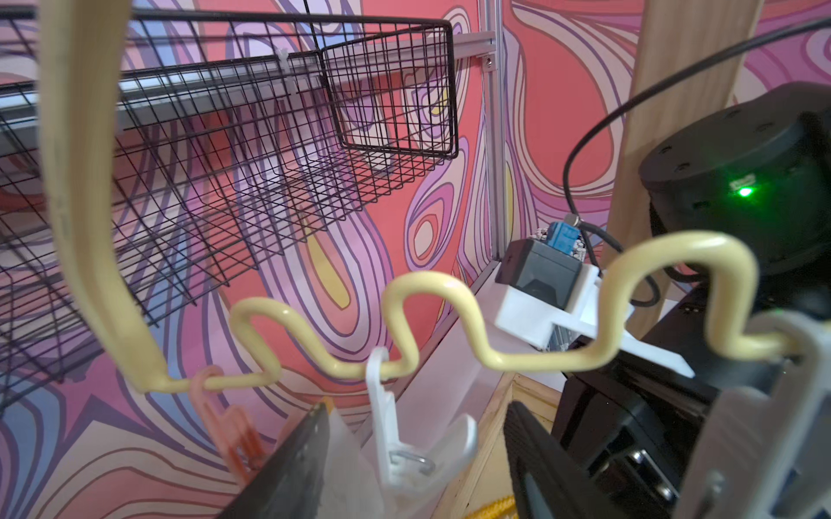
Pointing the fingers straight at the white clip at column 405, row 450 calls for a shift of 0.2 in left and 0.4 in down.
